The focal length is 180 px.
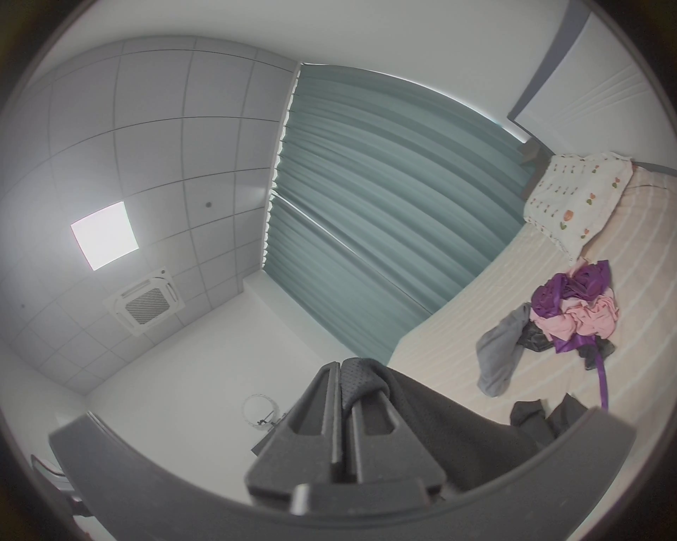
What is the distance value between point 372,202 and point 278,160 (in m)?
1.41

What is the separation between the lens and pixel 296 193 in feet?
7.12

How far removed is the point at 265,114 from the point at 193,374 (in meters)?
3.69

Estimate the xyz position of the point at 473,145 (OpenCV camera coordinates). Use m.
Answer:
(1.015, -0.940, 1.009)

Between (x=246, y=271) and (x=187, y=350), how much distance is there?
1735 mm

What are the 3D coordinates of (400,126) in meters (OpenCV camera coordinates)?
(0.521, -1.201, 1.231)

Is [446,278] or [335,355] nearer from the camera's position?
[446,278]

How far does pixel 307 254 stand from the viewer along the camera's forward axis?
8.311ft

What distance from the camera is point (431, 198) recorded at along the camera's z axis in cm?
136.9

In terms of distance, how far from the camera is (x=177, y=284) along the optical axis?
1976mm

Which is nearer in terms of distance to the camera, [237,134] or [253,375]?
[237,134]

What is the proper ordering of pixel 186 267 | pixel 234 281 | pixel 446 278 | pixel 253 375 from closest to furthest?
pixel 446 278 < pixel 186 267 < pixel 253 375 < pixel 234 281

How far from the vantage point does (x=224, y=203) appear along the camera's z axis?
193.9 cm

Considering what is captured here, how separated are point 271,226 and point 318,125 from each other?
1.65 m

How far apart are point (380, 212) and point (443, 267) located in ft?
2.59

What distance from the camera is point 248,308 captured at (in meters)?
3.19

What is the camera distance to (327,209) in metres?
2.02

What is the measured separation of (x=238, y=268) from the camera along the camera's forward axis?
9.528ft

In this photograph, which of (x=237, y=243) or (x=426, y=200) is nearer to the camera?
(x=426, y=200)

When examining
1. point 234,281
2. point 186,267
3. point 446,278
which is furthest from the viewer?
point 234,281

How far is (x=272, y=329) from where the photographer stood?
10.112 ft

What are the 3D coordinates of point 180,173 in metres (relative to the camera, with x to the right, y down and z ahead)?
(-1.504, -0.928, 1.267)

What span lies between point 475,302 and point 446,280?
0.72 meters
